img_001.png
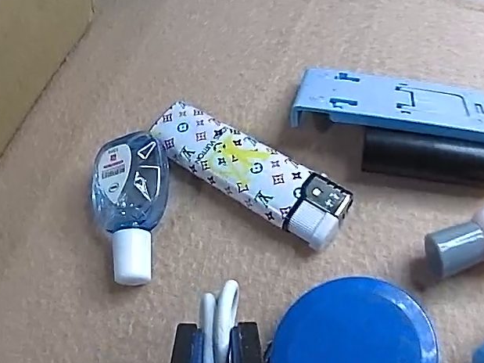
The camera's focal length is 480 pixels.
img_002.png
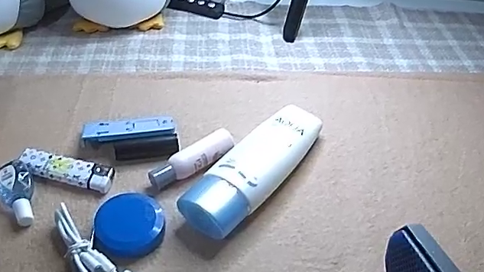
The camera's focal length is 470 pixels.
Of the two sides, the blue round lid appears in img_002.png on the left.
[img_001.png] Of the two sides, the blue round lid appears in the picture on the right.
